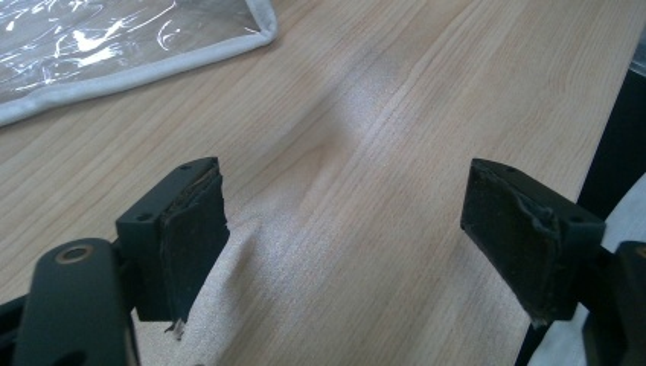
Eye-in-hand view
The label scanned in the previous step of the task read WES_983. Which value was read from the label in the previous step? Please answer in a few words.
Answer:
The value was WES_983.
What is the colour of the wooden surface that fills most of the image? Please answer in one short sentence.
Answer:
The wooden surface is light brown.
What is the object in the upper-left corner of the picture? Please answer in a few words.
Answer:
A clear plastic bag or cover with pale edging.
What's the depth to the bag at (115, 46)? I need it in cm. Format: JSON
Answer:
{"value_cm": 16.3}
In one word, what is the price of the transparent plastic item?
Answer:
Unknown
